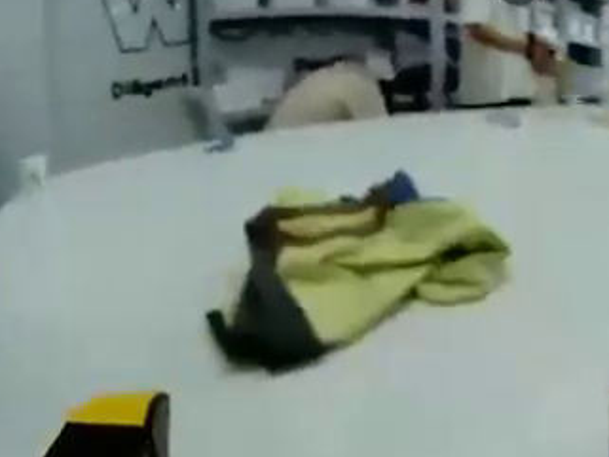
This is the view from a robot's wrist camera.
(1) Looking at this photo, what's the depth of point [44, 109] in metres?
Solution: about 1.94 m
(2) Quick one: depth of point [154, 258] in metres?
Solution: about 0.43 m
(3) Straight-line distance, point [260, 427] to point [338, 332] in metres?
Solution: about 0.09 m
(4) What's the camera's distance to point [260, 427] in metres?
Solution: about 0.21 m
